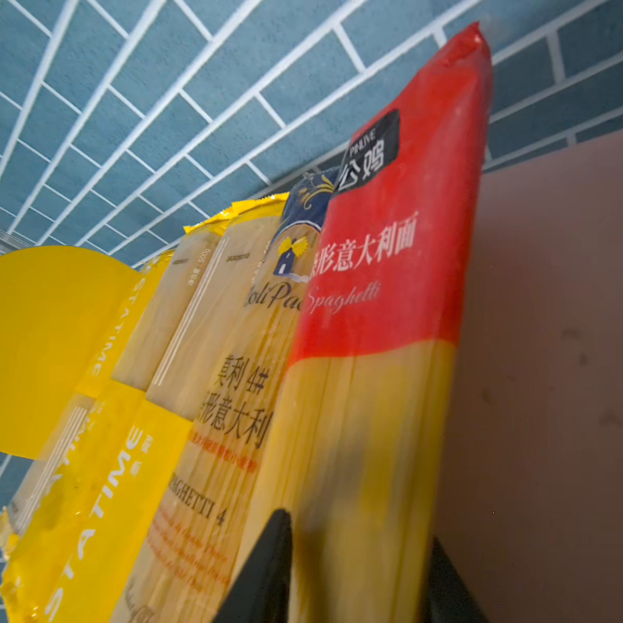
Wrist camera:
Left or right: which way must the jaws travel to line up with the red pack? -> The red pack? right.
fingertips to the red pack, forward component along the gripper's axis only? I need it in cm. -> Roughly 2.1 cm ahead of the tips.
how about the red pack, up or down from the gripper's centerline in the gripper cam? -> Direction: up.
